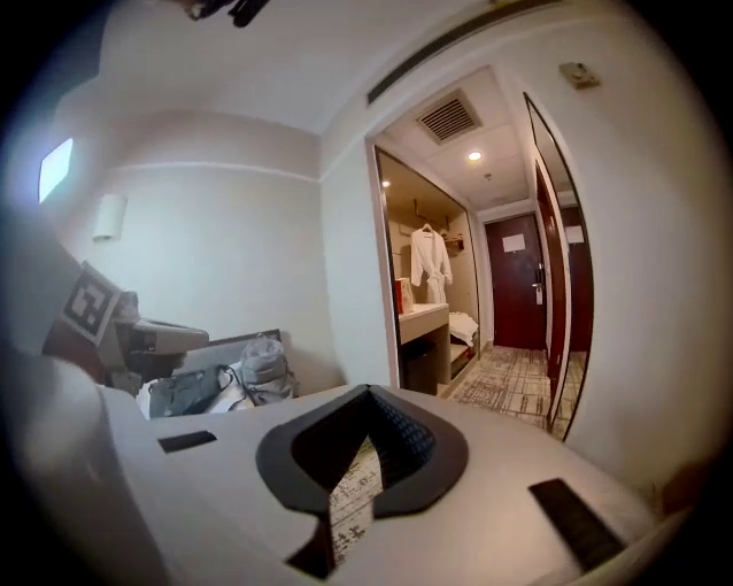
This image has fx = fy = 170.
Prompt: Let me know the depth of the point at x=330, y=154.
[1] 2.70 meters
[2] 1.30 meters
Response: [2]

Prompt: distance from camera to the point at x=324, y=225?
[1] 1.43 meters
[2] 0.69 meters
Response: [1]

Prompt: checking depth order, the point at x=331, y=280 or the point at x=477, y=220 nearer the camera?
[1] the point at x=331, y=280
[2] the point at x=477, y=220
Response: [1]

